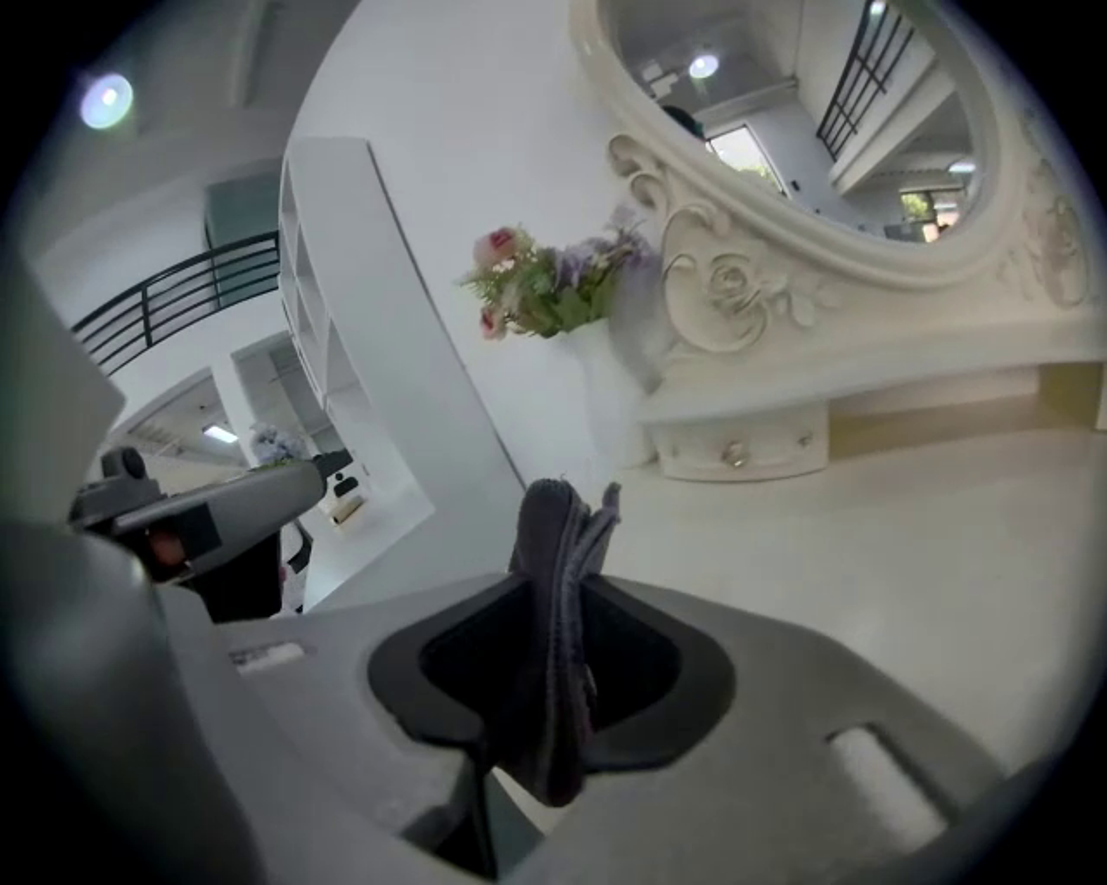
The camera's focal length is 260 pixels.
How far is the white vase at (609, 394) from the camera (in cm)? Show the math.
Physical size ~ 7.3 cm
Edge pixels: (587, 401), (640, 387)
Apparent size = sqrt((640 - 587)**2 + (401 - 387)**2) = 55 px
Distance = focal length * physical size / apparent size = 260 * 7.3 / 55 = 34.5 cm
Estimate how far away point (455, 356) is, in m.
0.65
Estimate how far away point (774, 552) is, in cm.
15.2
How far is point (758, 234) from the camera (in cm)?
19.4
